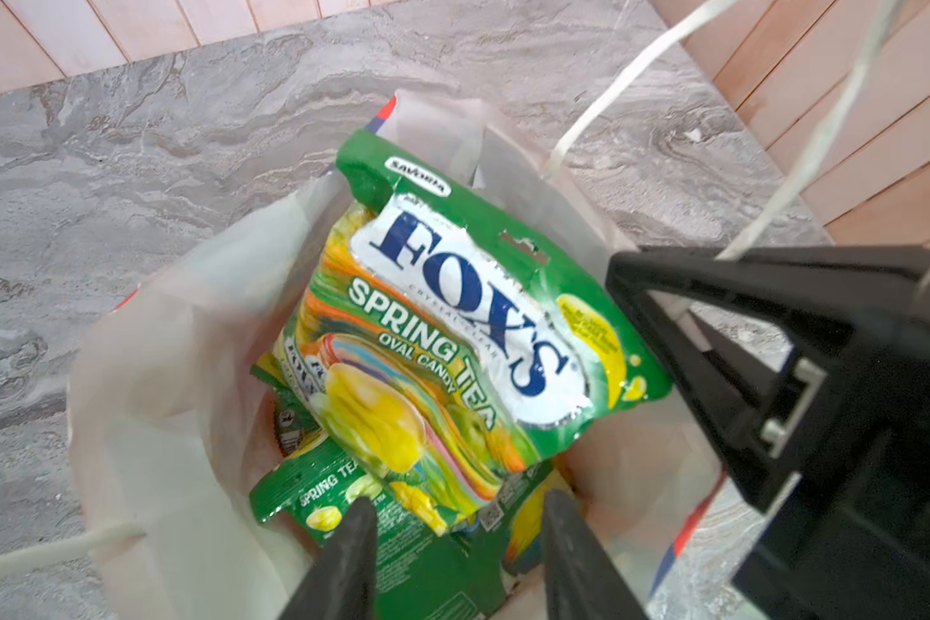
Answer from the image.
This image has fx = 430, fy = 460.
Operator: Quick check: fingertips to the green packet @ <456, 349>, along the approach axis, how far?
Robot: approximately 2.4 inches
